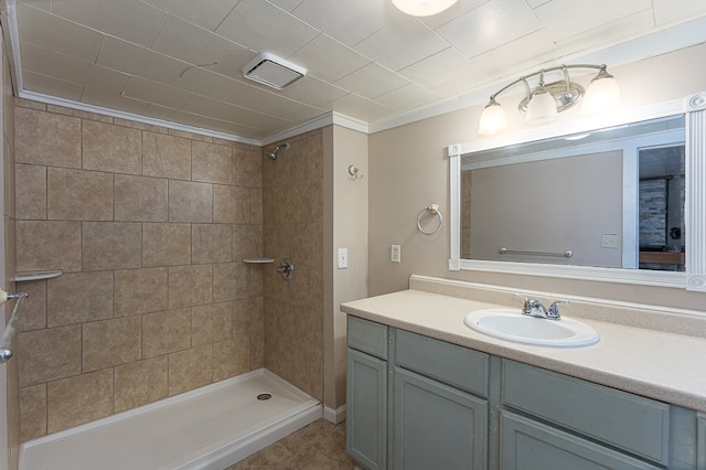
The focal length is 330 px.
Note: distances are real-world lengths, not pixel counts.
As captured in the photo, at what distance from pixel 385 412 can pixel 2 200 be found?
178cm

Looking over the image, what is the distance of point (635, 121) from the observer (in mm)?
1389

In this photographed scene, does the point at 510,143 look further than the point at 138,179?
No

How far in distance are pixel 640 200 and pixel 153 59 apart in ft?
7.37

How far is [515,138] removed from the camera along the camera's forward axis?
1735 millimetres

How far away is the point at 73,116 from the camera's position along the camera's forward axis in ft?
6.56

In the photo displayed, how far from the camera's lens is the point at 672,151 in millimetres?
1321

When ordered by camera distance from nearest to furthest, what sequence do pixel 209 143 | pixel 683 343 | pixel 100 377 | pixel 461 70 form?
pixel 683 343
pixel 461 70
pixel 100 377
pixel 209 143

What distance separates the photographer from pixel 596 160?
1503 millimetres

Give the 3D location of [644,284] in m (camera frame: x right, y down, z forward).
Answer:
(1.23, 0.21, 1.37)

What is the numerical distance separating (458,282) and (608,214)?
2.63ft

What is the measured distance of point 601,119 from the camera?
147 centimetres

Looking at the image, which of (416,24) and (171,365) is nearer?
(416,24)

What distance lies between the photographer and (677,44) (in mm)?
1280

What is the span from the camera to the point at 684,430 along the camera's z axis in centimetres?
85

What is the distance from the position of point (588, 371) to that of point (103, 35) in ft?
7.05

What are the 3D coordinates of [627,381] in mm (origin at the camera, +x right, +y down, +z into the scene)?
(767, 409, 910)

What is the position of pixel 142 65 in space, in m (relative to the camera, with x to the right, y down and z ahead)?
(-1.01, -0.81, 1.56)

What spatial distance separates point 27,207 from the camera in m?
1.84

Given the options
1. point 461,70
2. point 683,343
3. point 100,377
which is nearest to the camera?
point 683,343

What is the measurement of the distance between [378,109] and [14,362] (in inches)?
95.0

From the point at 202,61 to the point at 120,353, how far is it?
1.93 m

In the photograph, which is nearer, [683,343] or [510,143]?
[683,343]
